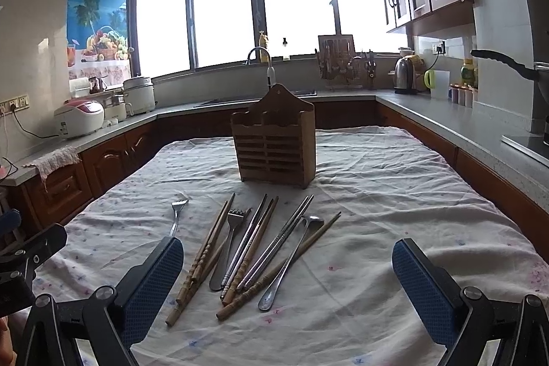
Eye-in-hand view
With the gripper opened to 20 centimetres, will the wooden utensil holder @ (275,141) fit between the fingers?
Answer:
Yep
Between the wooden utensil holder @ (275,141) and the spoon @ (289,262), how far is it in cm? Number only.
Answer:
23.1
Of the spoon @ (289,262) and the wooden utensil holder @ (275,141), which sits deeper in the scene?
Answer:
wooden utensil holder
